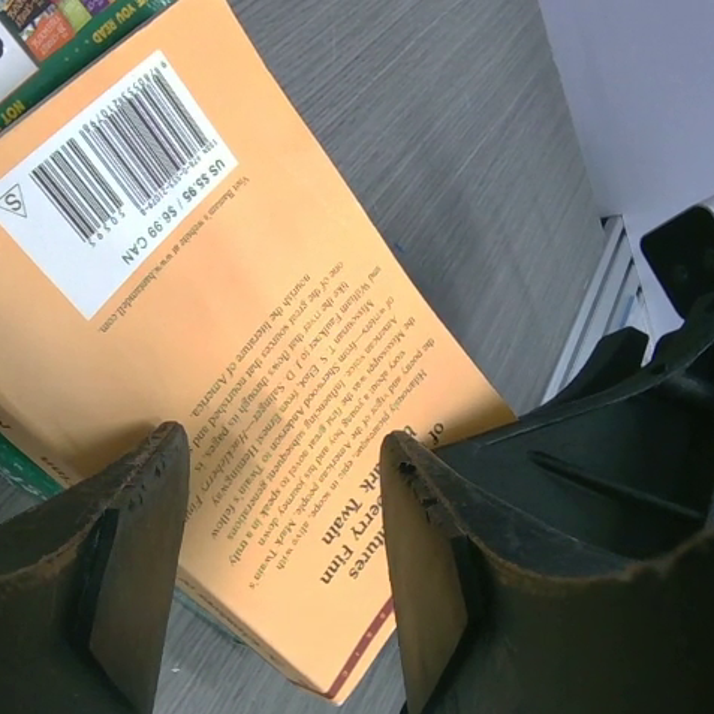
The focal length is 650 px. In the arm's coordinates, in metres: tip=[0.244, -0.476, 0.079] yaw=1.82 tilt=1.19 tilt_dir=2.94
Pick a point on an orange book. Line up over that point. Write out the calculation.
Orange book: at (138, 276)
Where the gripper would land: (232, 440)
Gap right in the image: about -0.029 m
Gap up in the image: about 0.036 m
Image right, in the arm's axes = (cos(yaw), sin(yaw)) = (cos(1.82), sin(1.82)) = (-0.247, 0.969)
Image up, in the arm's axes = (-sin(yaw), cos(yaw)) = (-0.969, -0.247)
Move = gap right * image right + gap up * image up = -0.029 * (-0.247, 0.969) + 0.036 * (-0.969, -0.247) = (-0.028, -0.037) m
Target = tip + move = (0.244, -0.476) + (-0.028, -0.037) = (0.216, -0.513) m
Distance to move = sqrt((-0.028)^2 + (-0.037)^2) = 0.046 m
Lined up to begin with (within 0.02 m)? 0.046 >= 0.02, so no
